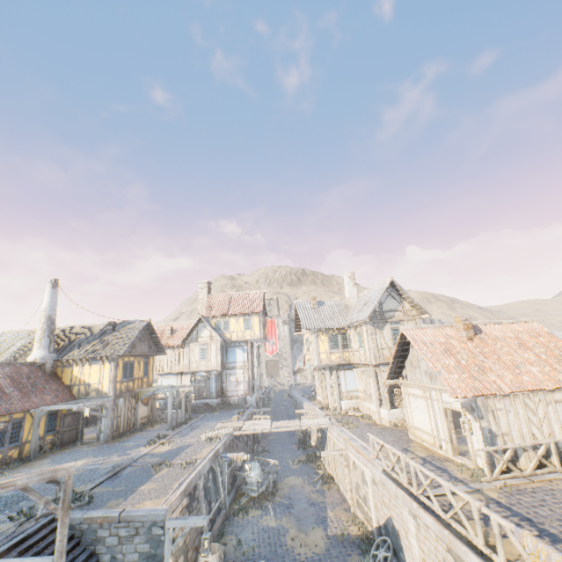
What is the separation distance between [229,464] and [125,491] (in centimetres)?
576

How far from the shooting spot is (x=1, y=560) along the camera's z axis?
607cm

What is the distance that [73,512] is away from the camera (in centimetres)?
1036

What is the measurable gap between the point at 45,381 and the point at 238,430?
1422 cm

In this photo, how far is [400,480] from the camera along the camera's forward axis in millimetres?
10568

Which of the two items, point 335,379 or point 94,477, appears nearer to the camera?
point 94,477

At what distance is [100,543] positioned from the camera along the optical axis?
32.4ft

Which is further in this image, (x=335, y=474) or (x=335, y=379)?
(x=335, y=379)

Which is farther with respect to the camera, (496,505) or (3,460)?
(3,460)

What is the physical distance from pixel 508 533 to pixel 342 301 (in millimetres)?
21409

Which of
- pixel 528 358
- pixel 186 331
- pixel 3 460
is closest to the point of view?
pixel 528 358

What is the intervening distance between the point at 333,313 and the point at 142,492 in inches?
729

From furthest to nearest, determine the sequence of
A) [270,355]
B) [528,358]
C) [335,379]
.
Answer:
[270,355] > [335,379] > [528,358]

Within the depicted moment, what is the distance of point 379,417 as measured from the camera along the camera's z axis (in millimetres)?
19433

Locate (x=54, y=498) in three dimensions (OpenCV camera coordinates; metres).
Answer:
(-9.04, 8.74, 11.22)

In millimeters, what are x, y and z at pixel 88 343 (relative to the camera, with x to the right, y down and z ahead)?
(-15344, 5083, 22382)

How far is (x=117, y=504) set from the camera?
1076cm

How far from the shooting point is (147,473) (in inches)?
535

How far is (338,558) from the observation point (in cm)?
1173

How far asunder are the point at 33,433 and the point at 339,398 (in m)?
21.1

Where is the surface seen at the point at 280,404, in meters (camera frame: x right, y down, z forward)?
(-0.12, 17.00, 38.38)

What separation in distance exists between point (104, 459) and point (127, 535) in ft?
25.7

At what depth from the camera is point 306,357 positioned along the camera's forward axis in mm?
27011
